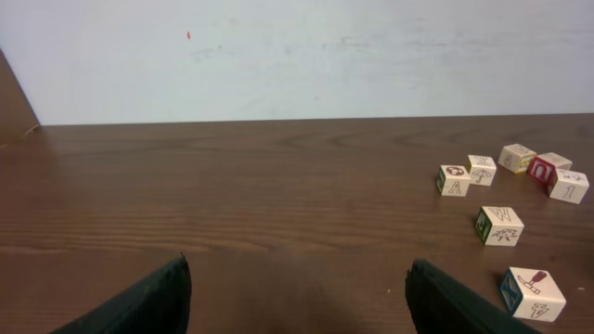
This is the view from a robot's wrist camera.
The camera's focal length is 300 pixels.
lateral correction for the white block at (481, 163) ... right
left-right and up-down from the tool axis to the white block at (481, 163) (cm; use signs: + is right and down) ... 23.9, 9.6
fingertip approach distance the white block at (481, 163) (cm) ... 28.5
